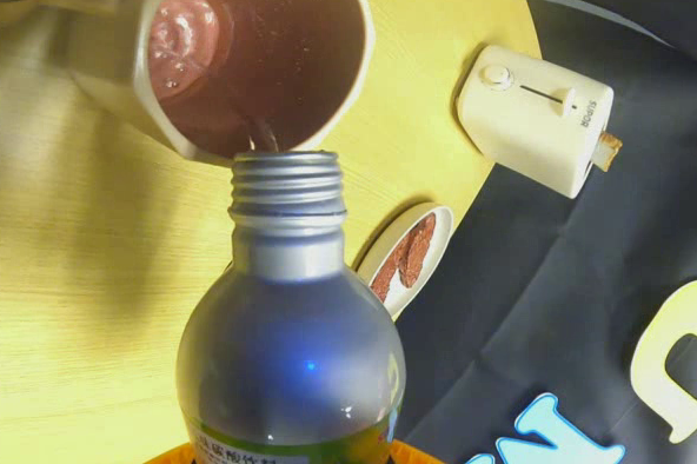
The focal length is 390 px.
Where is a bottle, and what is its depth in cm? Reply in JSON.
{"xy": [291, 353], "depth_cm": 8.2}
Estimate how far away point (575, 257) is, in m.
0.593
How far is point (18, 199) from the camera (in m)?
0.157
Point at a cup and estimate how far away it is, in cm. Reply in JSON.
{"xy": [218, 50], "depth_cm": 15.4}
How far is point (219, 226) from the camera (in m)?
0.271
